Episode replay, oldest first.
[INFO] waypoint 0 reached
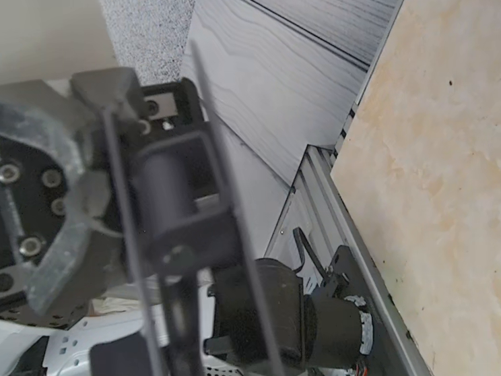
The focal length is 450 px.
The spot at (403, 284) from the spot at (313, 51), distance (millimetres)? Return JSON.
{"value_mm": 316}

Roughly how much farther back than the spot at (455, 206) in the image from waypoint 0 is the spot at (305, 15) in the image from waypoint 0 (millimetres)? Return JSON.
{"value_mm": 217}

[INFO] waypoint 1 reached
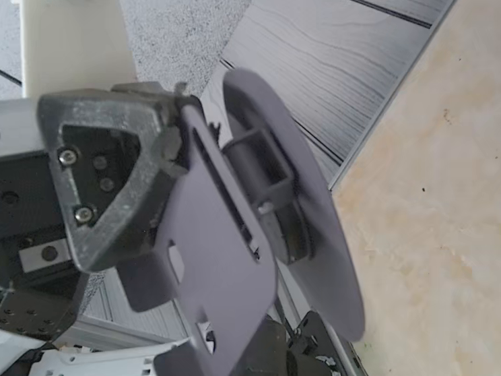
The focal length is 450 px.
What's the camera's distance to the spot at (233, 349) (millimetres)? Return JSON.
{"value_mm": 125}

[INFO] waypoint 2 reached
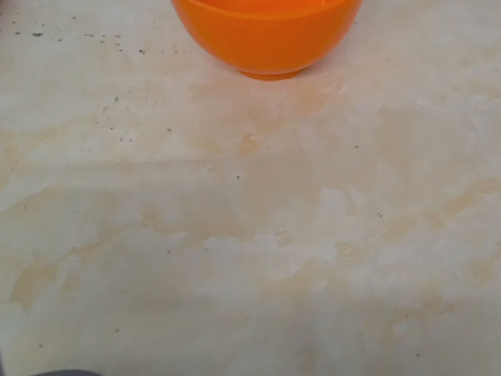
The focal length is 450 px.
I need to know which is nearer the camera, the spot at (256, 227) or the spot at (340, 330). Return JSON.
{"value": "spot at (340, 330)"}

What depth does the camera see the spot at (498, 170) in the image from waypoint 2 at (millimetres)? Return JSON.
{"value_mm": 219}

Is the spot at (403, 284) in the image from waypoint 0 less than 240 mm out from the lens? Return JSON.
{"value": false}

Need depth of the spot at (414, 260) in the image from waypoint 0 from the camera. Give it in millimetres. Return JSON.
{"value_mm": 377}

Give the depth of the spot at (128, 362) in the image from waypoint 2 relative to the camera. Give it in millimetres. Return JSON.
{"value_mm": 179}

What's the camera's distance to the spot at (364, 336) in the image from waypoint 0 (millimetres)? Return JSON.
{"value_mm": 398}

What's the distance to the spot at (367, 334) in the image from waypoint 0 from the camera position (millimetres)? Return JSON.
{"value_mm": 398}

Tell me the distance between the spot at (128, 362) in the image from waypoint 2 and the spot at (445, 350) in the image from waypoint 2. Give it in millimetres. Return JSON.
{"value_mm": 122}

